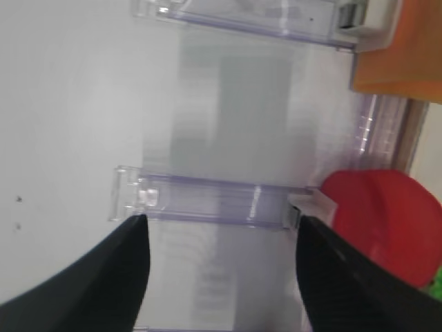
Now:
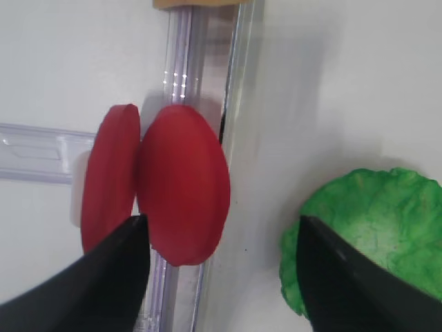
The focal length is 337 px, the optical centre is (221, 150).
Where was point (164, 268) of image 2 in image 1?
hidden
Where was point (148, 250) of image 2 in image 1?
on the gripper
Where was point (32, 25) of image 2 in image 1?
[250, 102]
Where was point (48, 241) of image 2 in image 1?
[241, 275]
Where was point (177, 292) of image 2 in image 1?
hidden
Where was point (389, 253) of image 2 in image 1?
out of view
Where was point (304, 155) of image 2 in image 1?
out of view
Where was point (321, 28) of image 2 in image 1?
out of view
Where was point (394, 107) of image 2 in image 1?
out of view
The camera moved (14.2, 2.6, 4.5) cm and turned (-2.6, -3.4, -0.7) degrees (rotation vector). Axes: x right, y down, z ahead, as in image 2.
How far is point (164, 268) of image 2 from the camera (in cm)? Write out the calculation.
Same point in image 1: hidden, so can't triangulate
Depth ≈ 22.9 cm
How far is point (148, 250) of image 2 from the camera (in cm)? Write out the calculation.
Same point in image 1: it moves with the camera, so can't triangulate
Depth ≈ 11.7 cm
